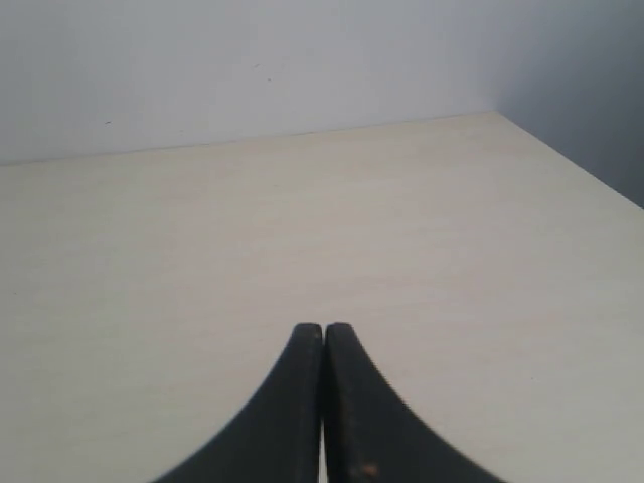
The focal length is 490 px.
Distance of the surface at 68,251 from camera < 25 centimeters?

No.

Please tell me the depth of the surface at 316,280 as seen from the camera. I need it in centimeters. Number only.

41

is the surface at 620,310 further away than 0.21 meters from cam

Yes.

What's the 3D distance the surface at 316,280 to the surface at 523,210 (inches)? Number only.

9

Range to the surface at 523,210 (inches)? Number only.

19

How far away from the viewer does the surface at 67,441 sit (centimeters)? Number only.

30

